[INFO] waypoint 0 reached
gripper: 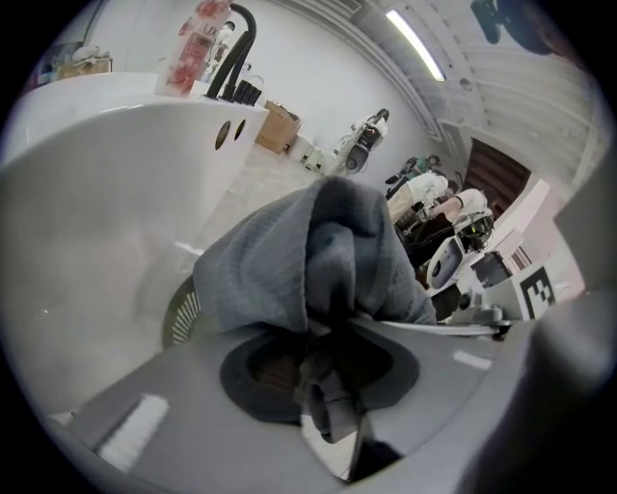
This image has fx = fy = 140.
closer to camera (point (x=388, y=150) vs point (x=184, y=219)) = point (x=184, y=219)
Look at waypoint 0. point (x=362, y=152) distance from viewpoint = 1.8 m
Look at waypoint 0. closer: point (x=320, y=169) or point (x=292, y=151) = point (x=292, y=151)
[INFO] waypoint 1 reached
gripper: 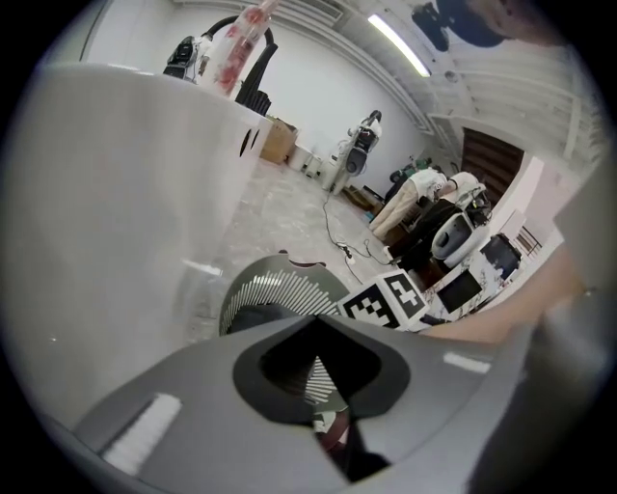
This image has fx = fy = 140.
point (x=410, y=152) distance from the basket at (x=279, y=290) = 4.5 m
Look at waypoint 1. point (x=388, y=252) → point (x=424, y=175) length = 1.1 m
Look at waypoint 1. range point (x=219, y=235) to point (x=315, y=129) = 2.9 m
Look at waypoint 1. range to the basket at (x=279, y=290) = 0.4 m
